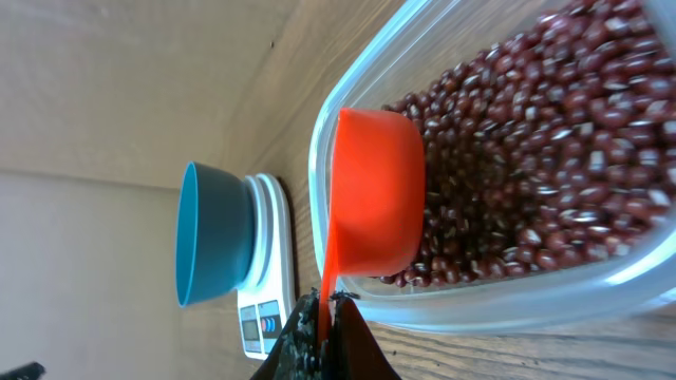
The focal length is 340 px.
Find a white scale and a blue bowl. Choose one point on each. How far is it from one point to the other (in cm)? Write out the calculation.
White scale: at (266, 300), depth ≈ 37.9 cm
Blue bowl: at (214, 228), depth ≈ 34.0 cm
Difference across the image ≈ 9.5 cm
Depth difference = 37.9 − 34.0 = 3.9 cm
Distance = √(difference across the image² + depth difference²) = √(9.5² + 3.9²) = 10.3 cm
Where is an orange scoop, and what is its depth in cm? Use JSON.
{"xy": [376, 207], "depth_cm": 10.3}
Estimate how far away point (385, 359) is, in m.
0.061
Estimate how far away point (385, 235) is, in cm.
10.5
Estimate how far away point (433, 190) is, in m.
0.159
